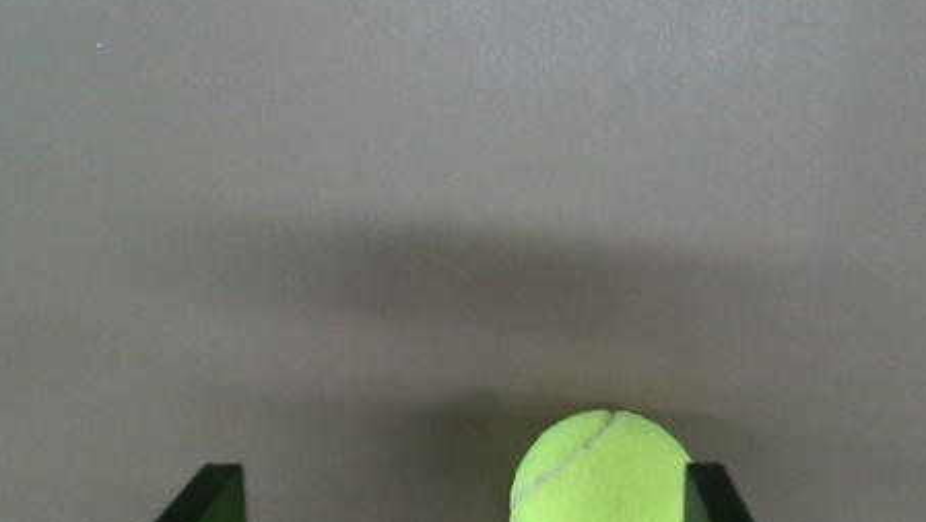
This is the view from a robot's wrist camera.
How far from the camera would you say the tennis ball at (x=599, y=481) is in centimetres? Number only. 25.1
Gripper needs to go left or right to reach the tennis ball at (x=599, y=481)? right
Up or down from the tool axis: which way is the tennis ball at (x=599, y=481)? down
